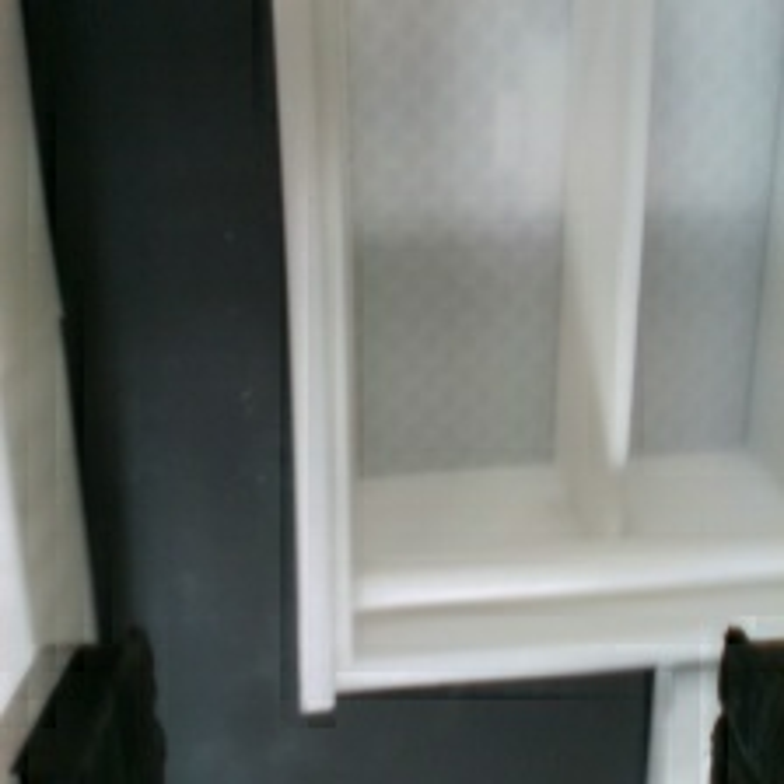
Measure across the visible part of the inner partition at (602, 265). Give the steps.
Actual span ≈ 2.2 cm
Edges: (566, 264), (640, 268)
Span in pixels = √((640 - 566)² + (268 - 264)²) = 74 px
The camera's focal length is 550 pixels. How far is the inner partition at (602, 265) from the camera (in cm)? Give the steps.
Distance from the camera = focal length · actual span / span in pixels = 550 · 2.2 / 74 = 16.4 cm
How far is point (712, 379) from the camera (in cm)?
17.4
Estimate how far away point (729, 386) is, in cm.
17.5
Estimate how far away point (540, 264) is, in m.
0.165
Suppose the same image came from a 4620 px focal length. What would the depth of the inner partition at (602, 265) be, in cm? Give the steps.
Distance from the camera = focal length · actual span / span in pixels = 4620 · 2.2 / 74 = 137.4 cm
